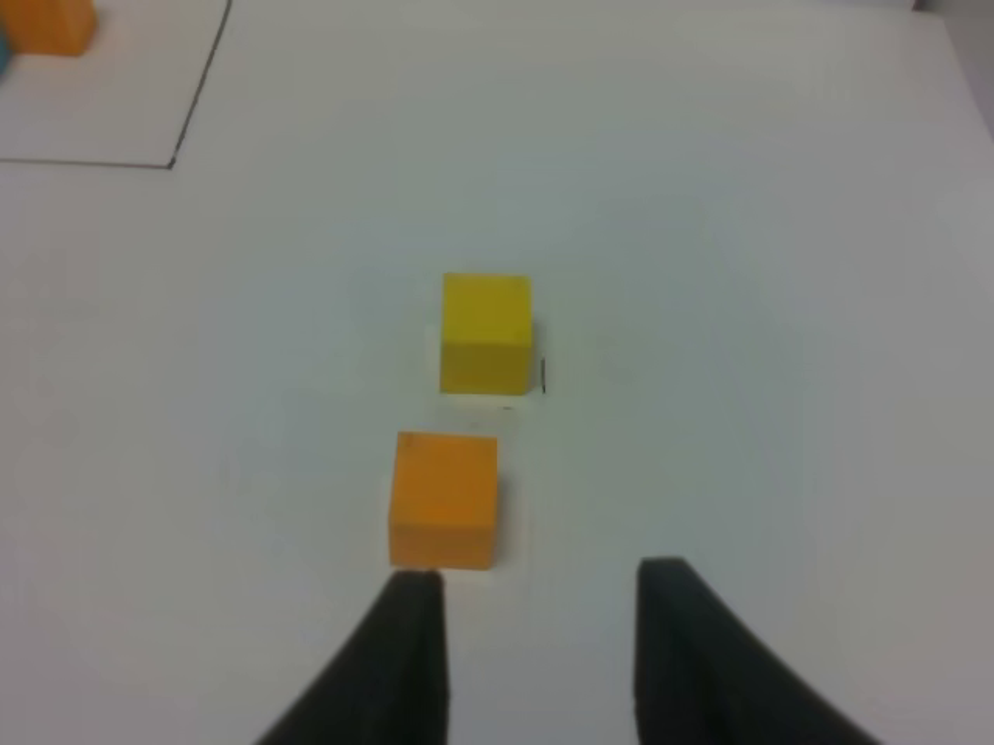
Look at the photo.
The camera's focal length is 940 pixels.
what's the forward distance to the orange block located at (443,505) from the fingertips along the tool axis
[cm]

It's 21.5 centimetres.

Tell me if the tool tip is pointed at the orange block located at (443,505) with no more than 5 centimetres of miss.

no

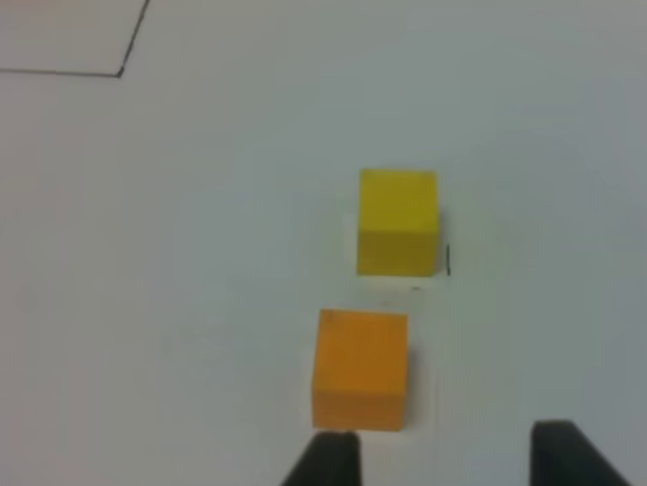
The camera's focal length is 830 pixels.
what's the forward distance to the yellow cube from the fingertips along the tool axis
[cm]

It's 29.0 centimetres.

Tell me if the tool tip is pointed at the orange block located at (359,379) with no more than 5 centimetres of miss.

no

